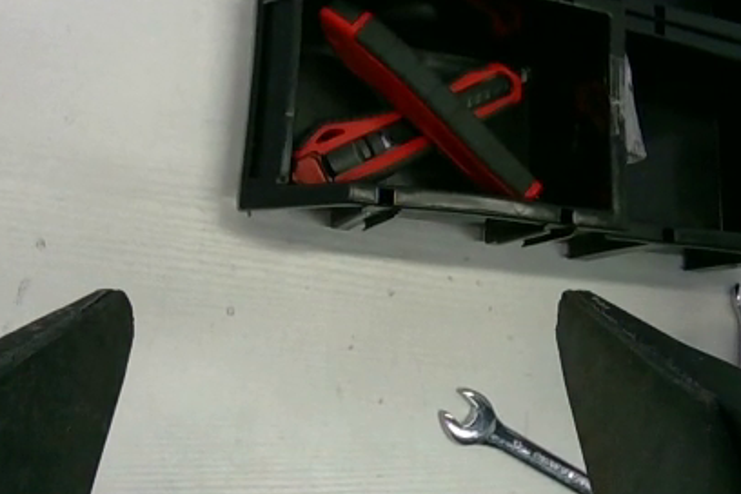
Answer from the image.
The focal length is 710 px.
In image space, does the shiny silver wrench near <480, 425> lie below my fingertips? Yes
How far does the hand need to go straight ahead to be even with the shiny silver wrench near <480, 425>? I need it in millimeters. Around 76 millimetres
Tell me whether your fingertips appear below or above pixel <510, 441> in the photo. Above
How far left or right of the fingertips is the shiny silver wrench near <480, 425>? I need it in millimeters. Right: 65 millimetres
